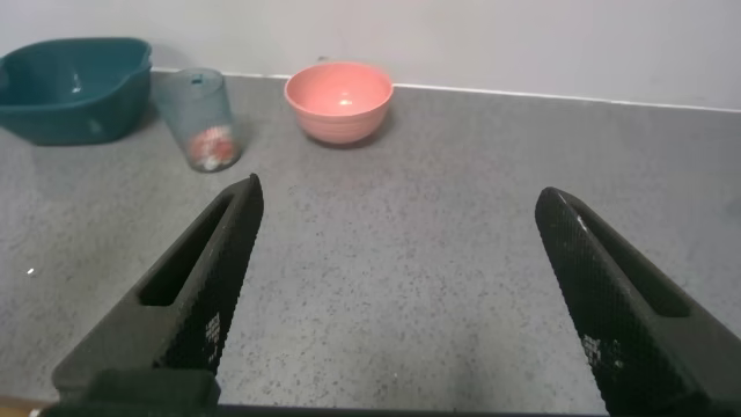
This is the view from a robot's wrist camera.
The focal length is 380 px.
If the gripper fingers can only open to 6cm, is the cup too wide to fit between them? Yep.
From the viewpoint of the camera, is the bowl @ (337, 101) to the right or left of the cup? right
